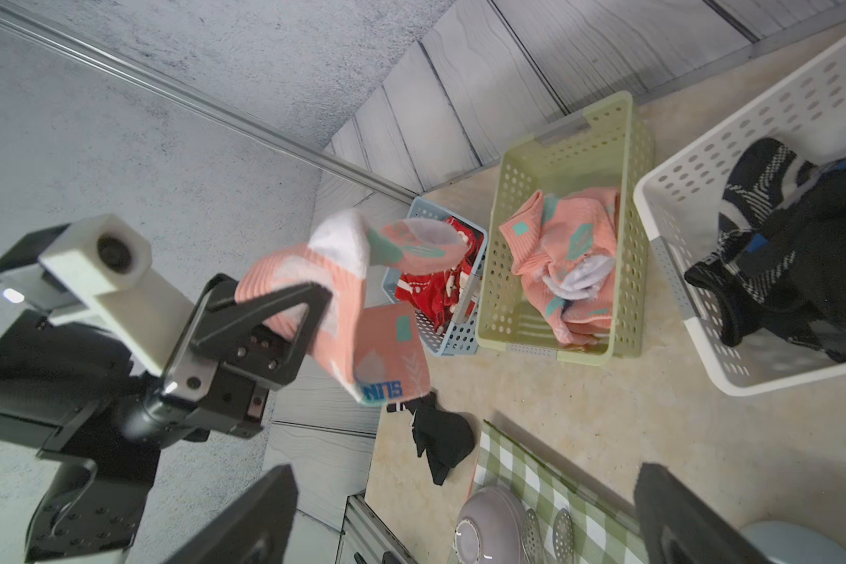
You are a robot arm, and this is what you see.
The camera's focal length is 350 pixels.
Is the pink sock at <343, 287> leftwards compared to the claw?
Yep.
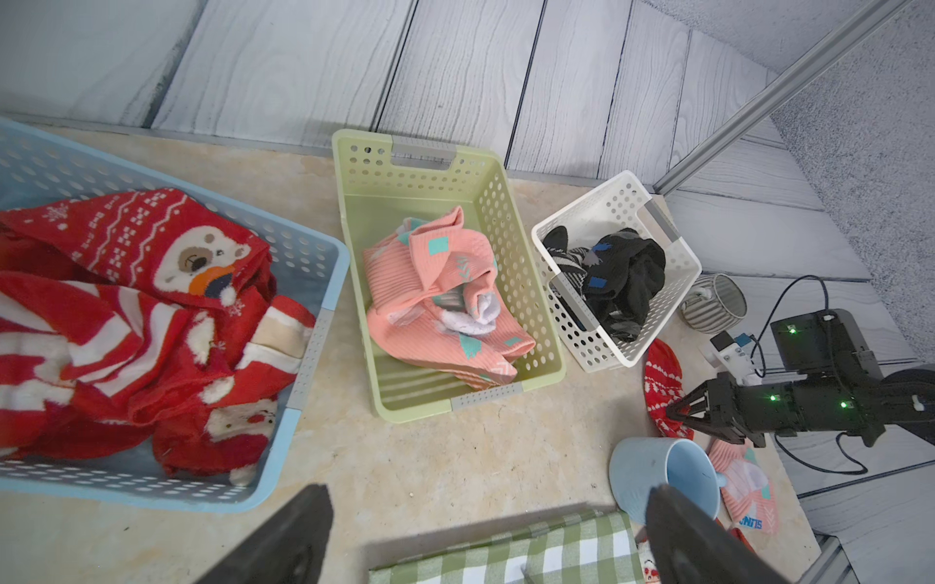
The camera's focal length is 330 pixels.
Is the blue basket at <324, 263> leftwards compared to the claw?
Yep.
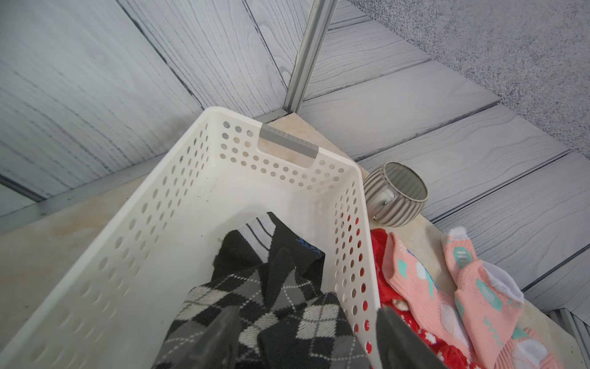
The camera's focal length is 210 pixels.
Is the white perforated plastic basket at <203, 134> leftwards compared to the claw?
Yep.
